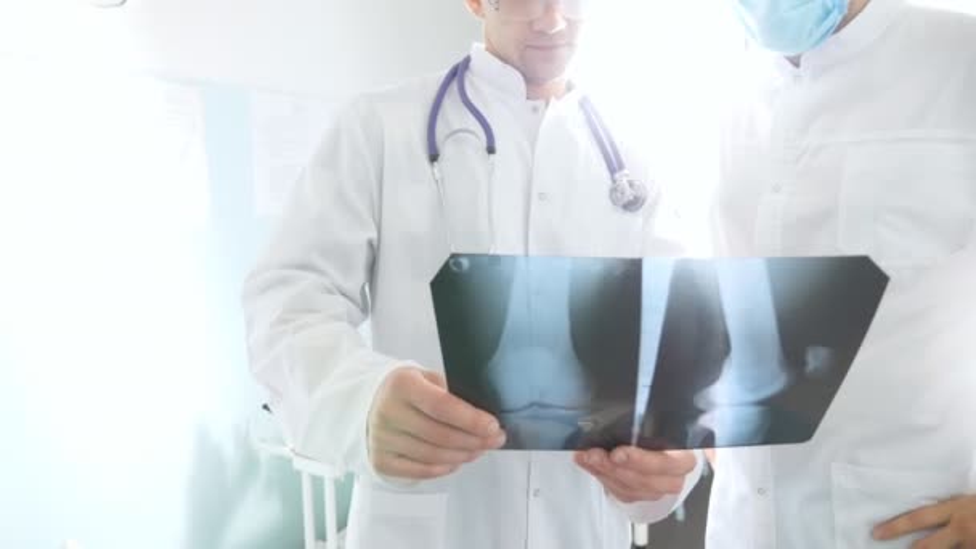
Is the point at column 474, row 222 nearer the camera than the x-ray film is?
no
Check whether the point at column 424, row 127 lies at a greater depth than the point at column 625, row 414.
yes
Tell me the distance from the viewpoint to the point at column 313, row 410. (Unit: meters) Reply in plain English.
0.815 metres, roughly.
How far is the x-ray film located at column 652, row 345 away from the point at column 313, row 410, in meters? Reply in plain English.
roughly 0.286 metres
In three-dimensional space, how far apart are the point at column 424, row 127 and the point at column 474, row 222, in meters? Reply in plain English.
Looks like 0.124 metres.
